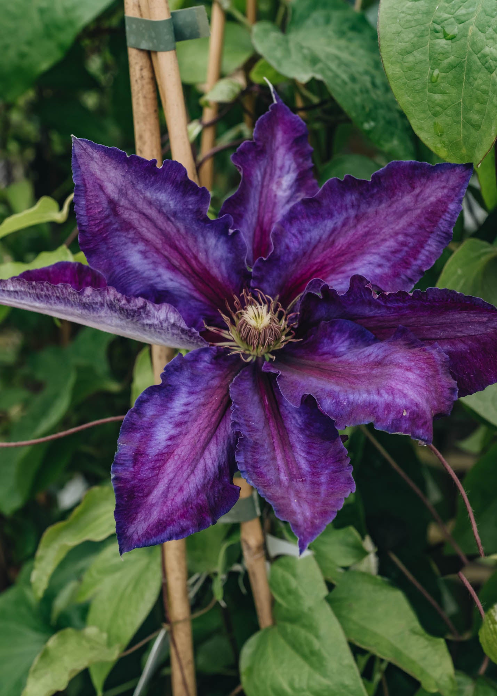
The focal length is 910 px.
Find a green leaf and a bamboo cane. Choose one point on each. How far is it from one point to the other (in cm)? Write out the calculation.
Green leaf: at (74, 533), depth ≈ 39.7 cm
Bamboo cane: at (256, 560), depth ≈ 36.9 cm
Difference across the image ≈ 7.9 cm
Depth difference = 39.7 − 36.9 = 2.8 cm
Total distance = √(difference across the image² + depth difference²) = √(7.9² + 2.8²) = 8.4 cm
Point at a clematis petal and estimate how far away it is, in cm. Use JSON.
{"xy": [365, 230], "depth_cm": 31.7}
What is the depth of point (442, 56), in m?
0.318
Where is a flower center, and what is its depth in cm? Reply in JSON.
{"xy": [256, 326], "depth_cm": 32.0}
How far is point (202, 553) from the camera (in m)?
0.400
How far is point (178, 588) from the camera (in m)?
0.378
